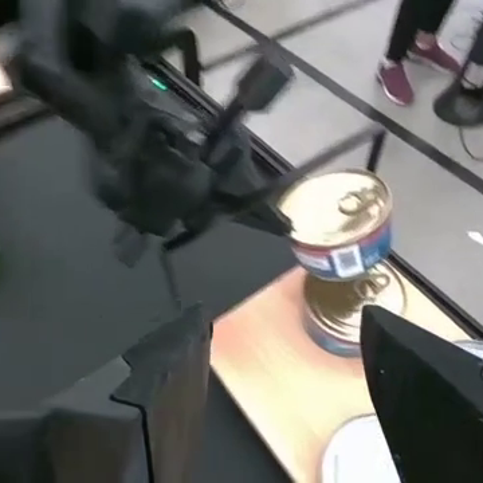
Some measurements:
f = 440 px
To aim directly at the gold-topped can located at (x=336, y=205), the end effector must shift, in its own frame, down.
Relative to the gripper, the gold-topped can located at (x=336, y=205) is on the right.
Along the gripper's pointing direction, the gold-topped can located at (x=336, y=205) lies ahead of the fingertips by 23.3 cm.
